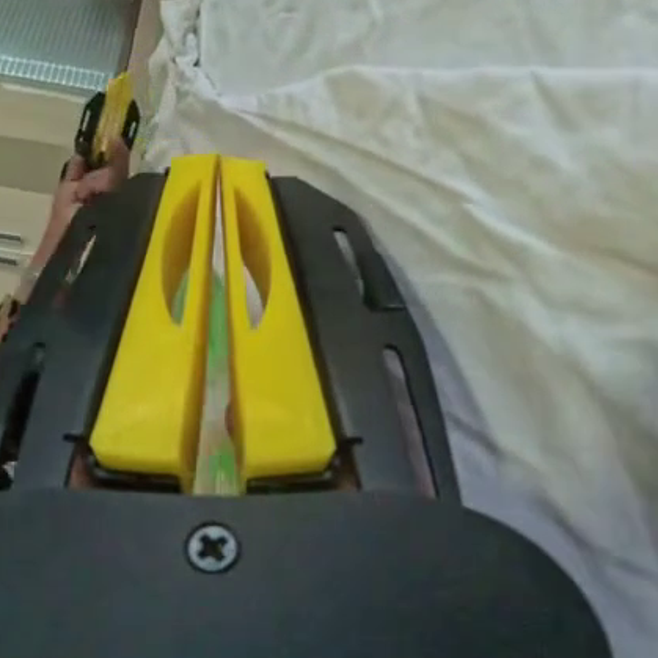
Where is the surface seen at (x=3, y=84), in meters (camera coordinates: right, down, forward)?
(-0.898, -0.656, 0.851)

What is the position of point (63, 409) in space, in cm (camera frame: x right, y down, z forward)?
(-4.1, 1.5, 6.2)

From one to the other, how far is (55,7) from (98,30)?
0.577 ft

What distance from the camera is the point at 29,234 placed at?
899 mm

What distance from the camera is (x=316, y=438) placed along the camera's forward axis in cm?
7.1

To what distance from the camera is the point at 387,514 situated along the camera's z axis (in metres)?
0.06

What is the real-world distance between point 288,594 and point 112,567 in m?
0.02

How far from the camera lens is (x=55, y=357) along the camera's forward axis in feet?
0.22

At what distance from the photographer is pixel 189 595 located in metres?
0.05

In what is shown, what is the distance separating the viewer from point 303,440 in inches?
2.75

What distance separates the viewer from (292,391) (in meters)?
0.07

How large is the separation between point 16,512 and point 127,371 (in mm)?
30

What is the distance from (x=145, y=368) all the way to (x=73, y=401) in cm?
1.3

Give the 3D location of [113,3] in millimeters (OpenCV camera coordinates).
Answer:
(-668, -1044, 1027)

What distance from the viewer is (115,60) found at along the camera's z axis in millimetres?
1035

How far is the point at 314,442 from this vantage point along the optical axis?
70mm

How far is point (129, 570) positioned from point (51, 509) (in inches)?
0.52
